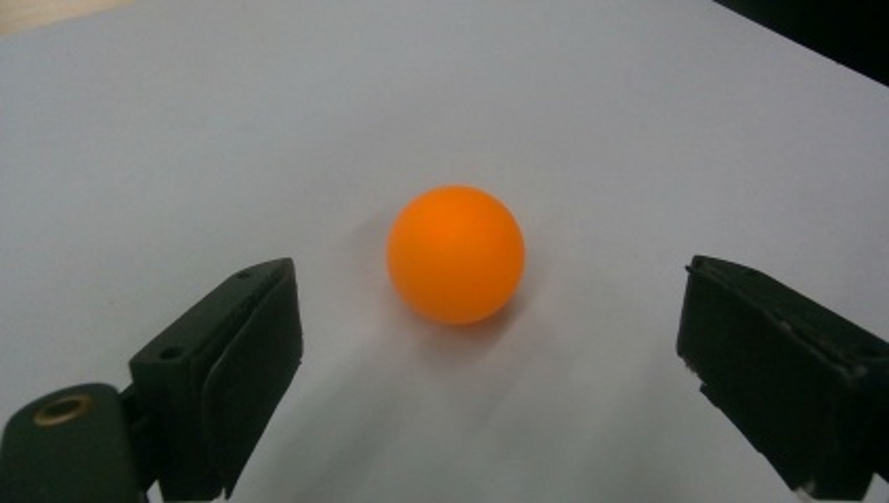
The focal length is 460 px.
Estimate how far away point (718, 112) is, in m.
0.224
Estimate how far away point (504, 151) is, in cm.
18.8
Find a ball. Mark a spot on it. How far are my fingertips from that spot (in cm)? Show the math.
Where the fingertips would meet: pixel (483, 282), depth ≈ 11.4 cm
Ball: pixel (456, 252), depth ≈ 11.7 cm
Ahead = object depth − fingertip depth = 11.7 − 11.4 = 0.3 cm
Right of the fingertips ≈ -0.7 cm
Down from the fingertips ≈ -0.7 cm
Total distance = √(ahead² + right² + down²) = √(0.3² + (-0.7)² + (-0.7)²) = 1.0 cm
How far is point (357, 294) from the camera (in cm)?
14.4
